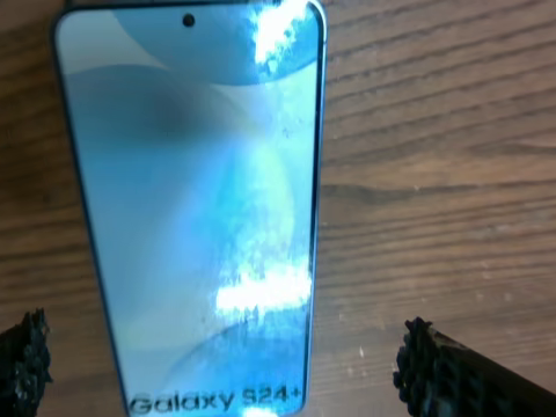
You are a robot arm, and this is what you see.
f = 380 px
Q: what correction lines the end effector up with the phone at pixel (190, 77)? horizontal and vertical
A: Jog 0.4 inches left and 2.3 inches up.
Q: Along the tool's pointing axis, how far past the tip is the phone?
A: 1.5 inches in the pointing direction.
